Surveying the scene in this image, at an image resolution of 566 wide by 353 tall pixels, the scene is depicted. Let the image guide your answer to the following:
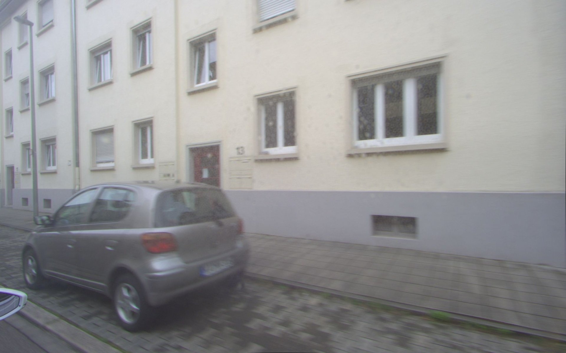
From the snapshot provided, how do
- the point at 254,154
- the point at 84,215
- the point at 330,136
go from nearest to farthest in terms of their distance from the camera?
the point at 84,215 → the point at 330,136 → the point at 254,154

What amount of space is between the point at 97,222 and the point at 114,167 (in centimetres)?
816

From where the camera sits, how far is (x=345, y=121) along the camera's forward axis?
19.5 ft

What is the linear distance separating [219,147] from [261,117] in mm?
1769

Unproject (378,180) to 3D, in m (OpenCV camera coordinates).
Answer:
(1.84, -0.03, 5.62)

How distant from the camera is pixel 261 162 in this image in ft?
23.3

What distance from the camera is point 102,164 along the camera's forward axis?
1146 centimetres

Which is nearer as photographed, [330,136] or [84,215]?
[84,215]

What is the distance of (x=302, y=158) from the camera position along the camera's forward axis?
651 centimetres

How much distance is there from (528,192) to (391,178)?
78.9 inches

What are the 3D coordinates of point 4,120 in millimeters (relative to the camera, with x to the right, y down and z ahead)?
(-16044, -3429, 16668)

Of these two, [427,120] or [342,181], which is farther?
[427,120]

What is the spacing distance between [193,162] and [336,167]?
4.74 m

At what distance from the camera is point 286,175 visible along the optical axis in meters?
6.71

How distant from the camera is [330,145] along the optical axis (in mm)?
6132

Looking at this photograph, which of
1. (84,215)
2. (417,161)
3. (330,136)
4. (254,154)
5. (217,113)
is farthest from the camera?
(217,113)

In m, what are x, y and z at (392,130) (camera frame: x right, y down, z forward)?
(4.05, -1.84, 10.71)

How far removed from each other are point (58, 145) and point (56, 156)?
5.45 ft

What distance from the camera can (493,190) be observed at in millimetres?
4651

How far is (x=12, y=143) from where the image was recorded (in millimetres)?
16088

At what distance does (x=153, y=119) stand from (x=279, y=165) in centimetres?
516

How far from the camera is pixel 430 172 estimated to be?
5.12 m

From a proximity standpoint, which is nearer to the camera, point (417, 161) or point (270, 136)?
point (417, 161)
